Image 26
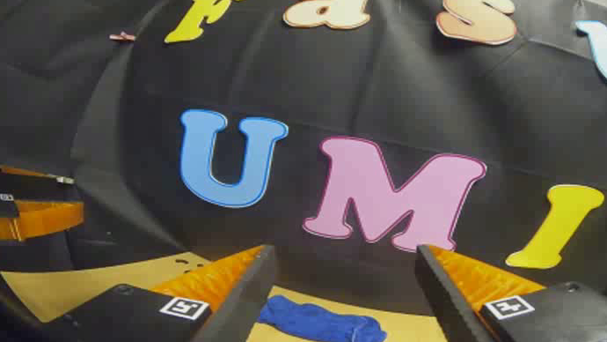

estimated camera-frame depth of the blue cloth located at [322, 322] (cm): 68.6
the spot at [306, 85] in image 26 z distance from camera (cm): 72.1
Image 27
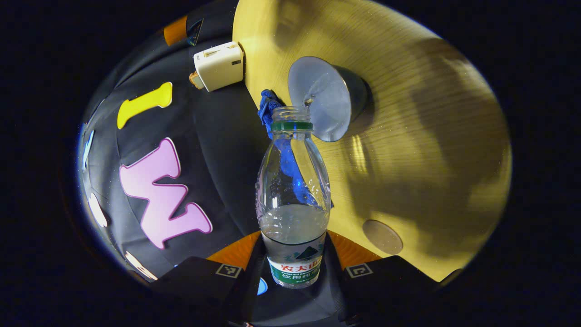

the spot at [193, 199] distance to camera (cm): 32.9
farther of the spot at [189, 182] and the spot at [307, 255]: spot at [189, 182]
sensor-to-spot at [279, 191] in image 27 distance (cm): 9.2
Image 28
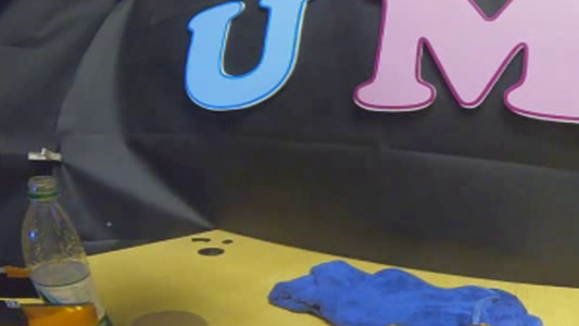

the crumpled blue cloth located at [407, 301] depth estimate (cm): 40.0
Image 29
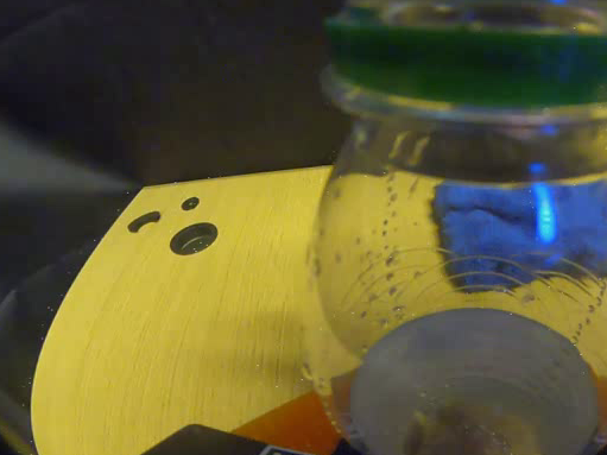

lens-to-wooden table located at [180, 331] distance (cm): 26.8
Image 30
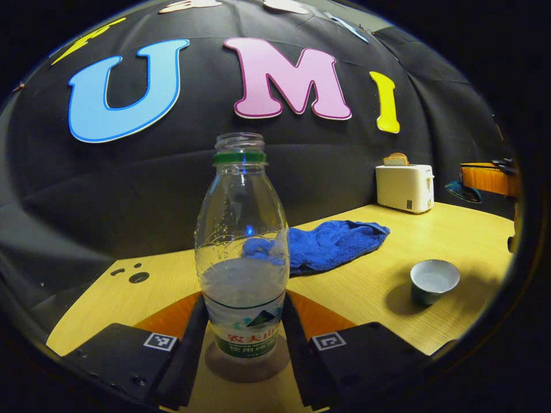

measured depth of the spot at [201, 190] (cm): 34.8
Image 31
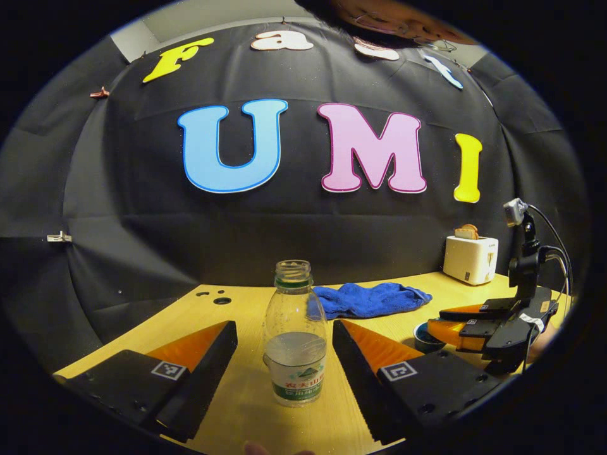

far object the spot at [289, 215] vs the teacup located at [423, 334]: spot at [289, 215]
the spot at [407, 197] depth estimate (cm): 54.9
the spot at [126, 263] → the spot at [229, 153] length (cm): 52.0
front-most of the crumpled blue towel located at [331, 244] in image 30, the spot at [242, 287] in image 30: spot at [242, 287] in image 30
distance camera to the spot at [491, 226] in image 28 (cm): 45.4
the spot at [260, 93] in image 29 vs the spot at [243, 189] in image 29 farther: spot at [243, 189] in image 29
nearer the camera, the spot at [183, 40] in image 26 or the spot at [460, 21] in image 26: spot at [460, 21] in image 26
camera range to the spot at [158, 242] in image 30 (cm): 35.3
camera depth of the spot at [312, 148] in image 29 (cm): 37.7
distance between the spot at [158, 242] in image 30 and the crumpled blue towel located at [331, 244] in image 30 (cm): 38.0
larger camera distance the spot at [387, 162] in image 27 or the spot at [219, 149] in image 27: spot at [219, 149] in image 27
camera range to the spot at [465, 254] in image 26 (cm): 56.3
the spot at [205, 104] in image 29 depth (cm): 33.7
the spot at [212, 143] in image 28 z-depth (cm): 76.7
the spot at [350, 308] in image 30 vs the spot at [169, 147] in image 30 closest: spot at [350, 308] in image 30
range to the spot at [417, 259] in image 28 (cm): 54.7
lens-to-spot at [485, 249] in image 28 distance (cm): 46.7
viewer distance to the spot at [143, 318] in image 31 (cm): 44.4
